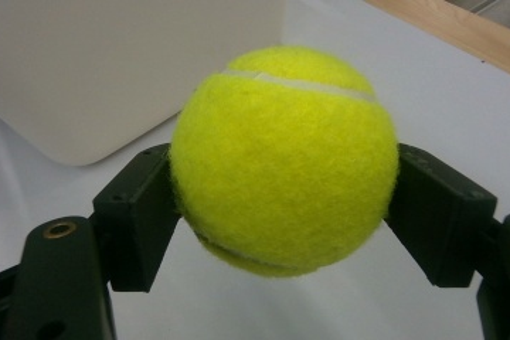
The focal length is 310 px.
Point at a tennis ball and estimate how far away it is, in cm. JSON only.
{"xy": [284, 146], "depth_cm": 7.1}
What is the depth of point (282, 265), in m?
0.084
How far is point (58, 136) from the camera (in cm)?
21.2
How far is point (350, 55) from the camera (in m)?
0.310
